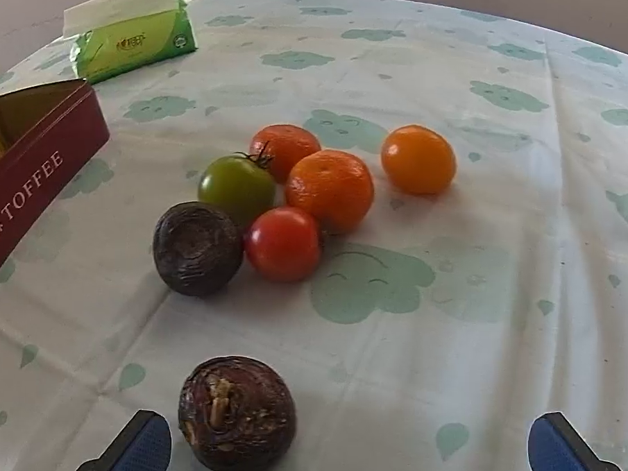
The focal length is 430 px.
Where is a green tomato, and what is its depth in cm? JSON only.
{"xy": [241, 188], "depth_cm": 18.3}
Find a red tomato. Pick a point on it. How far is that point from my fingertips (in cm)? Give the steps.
Where the fingertips would meet: pixel (352, 408), depth ≈ 12.9 cm
Red tomato: pixel (283, 238), depth ≈ 16.9 cm
Ahead = object depth − fingertip depth = 16.9 − 12.9 = 4.0 cm
Right of the fingertips ≈ -2.7 cm
Down from the fingertips ≈ -5.8 cm
Distance = √(ahead² + right² + down²) = √(4.0² + (-2.7)² + (-5.8)²) = 7.5 cm
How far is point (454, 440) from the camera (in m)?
0.141
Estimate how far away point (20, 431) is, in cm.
13.7
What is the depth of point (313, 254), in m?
0.175
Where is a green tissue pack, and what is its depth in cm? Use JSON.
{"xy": [121, 31], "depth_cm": 33.3}
